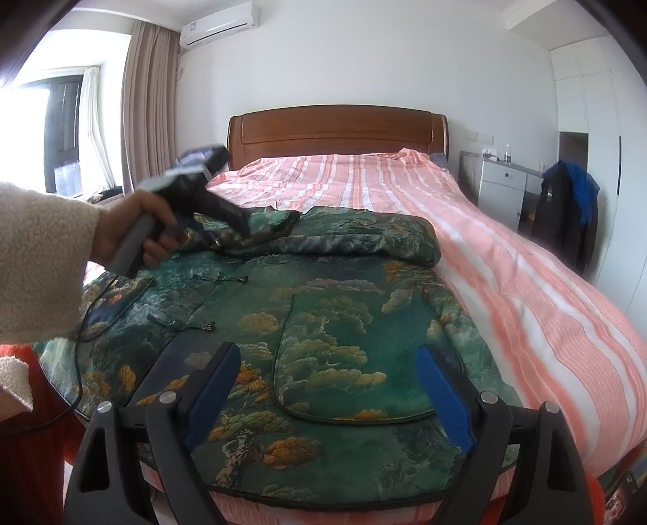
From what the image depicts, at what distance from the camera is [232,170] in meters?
2.15

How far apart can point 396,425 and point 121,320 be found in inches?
11.31

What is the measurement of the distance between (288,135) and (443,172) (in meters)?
1.35

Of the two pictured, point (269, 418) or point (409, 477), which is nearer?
point (409, 477)

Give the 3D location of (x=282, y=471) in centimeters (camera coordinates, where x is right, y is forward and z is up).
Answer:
(-2.2, 10.3, -10.6)

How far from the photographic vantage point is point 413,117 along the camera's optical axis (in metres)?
1.75

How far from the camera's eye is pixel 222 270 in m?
0.31

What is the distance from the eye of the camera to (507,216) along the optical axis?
64.02 inches

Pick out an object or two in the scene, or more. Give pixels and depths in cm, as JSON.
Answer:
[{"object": "bed", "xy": [525, 282], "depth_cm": 32.5}]

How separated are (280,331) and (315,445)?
10.2 cm

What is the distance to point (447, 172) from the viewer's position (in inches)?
63.77

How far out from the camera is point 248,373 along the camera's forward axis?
162mm

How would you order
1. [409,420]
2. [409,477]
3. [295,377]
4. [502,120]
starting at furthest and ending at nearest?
[502,120] → [295,377] → [409,420] → [409,477]

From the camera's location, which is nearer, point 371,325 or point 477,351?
point 477,351

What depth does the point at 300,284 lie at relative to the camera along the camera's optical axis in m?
0.27

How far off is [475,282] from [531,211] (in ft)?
6.88

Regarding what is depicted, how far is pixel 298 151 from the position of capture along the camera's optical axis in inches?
78.24

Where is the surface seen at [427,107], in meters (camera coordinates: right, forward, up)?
(0.961, 1.788, 1.585)
